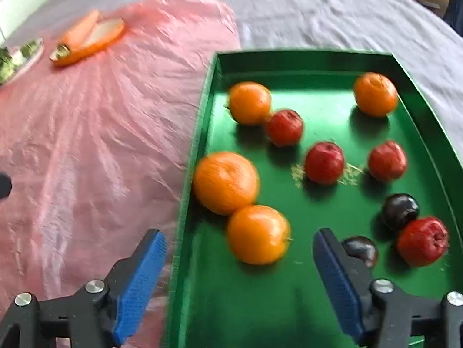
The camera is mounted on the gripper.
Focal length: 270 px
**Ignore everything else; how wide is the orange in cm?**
3.8 centimetres.

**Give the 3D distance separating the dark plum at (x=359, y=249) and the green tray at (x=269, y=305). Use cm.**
6.6 centimetres.

